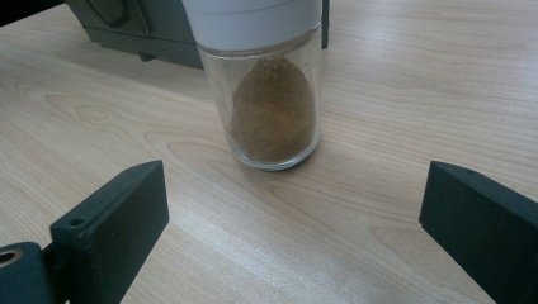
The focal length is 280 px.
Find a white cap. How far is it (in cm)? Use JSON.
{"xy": [234, 24], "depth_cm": 9.7}
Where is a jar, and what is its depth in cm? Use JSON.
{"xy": [256, 36], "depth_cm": 9.9}
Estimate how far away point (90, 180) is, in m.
0.179
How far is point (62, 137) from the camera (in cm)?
21.8
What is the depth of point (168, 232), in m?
0.143
